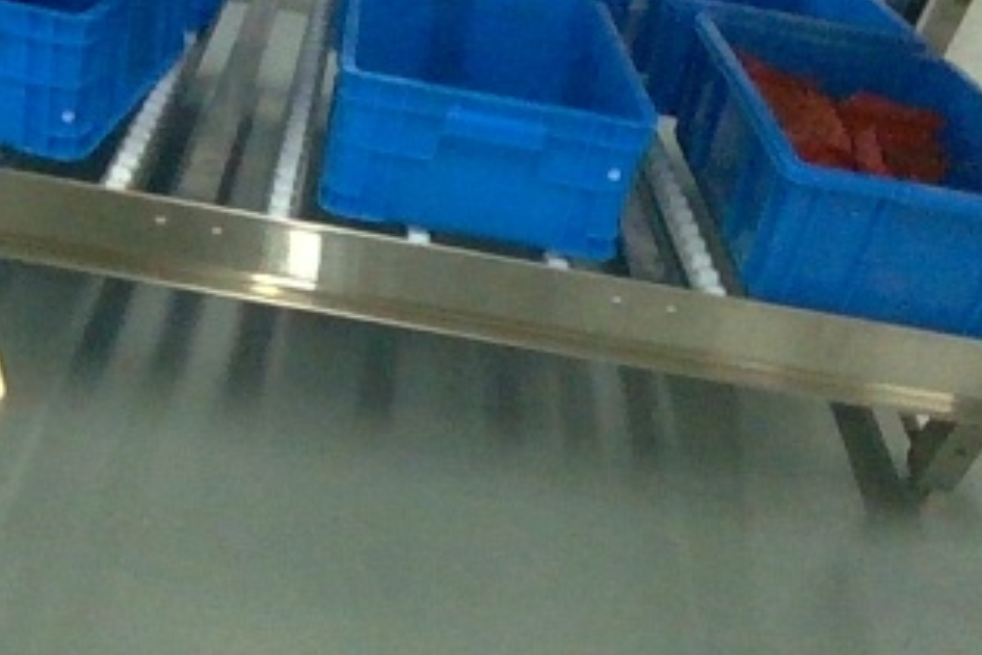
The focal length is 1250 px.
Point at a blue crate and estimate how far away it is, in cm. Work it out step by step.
Location: (494, 116)
Endpoints: (339, 82), (649, 135)
Apparent size = √((649 − 339)² + (135 − 82)²) = 314 px
True size ≈ 31.4 cm
Depth = focal length × true size / apparent size = 1250 × 31.4 / 314 = 125.0 cm
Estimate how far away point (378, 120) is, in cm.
125.4
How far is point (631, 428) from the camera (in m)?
1.646
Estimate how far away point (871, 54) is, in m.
1.671
